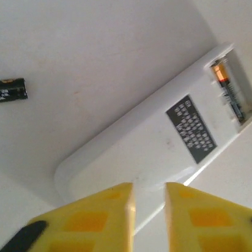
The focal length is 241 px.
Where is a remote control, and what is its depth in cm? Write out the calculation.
Pixel: (145, 148)
Endpoints: (136, 106), (191, 178)
Apparent size = √((191 − 136)² + (178 − 106)²) = 91 px
True size ≈ 5.0 cm
Depth = focal length × true size / apparent size = 241 × 5.0 / 91 = 13.2 cm
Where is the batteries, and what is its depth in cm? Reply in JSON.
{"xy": [227, 87], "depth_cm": 14.4}
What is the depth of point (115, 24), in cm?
13.1
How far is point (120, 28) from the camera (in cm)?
13.3
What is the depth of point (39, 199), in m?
0.12
